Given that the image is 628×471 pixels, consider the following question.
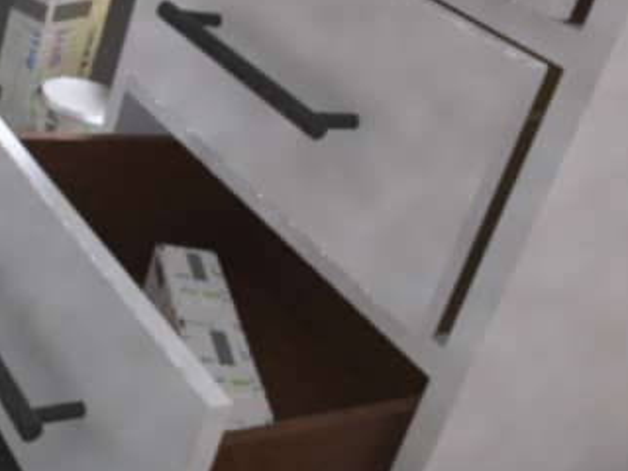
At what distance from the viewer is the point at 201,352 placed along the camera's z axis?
558 mm

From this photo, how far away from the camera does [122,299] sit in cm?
48.3

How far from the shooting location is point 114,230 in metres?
0.73

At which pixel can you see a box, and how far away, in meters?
[52,26], 0.839 meters

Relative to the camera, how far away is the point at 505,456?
554 millimetres

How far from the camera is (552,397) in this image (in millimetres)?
550

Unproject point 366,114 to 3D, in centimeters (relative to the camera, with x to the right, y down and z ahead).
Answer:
(2.4, -5.7, 51.3)

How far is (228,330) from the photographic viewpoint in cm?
58.5

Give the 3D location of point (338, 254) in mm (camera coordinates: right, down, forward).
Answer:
(11, 9, 532)

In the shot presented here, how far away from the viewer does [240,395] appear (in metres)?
0.54

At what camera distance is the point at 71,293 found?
0.52 m
